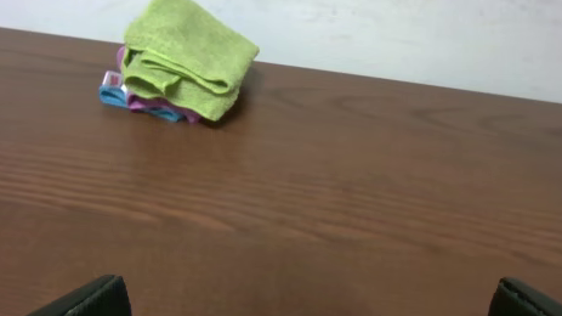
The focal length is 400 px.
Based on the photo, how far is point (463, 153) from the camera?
17.88 inches

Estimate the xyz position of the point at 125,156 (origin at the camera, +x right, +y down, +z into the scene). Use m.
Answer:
(-0.150, -0.002, 0.392)

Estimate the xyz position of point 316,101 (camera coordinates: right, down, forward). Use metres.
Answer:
(0.048, -0.075, 0.524)

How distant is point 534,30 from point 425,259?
17.93 inches

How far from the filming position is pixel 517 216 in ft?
1.218

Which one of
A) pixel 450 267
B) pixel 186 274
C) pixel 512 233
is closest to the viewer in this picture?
pixel 186 274

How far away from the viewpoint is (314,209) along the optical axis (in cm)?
35.5

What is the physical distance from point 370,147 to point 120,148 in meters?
0.265

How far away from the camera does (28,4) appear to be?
23.99 inches

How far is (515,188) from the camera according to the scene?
0.408m

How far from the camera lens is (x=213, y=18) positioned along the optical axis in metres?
0.483

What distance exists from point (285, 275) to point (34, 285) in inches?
6.68

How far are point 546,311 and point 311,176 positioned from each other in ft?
1.058

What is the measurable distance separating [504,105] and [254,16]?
1.319ft

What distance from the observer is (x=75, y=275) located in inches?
11.04

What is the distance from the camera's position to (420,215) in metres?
0.360

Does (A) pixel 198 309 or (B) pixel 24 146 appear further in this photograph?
(B) pixel 24 146

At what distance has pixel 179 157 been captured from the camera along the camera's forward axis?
39.8cm

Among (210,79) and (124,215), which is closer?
(124,215)

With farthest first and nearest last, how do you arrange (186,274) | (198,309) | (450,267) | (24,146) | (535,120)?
1. (535,120)
2. (24,146)
3. (450,267)
4. (186,274)
5. (198,309)

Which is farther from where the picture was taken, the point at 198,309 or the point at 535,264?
the point at 535,264

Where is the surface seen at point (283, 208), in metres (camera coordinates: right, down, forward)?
(0.003, 0.045, 0.352)

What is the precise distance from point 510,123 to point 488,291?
0.322 metres
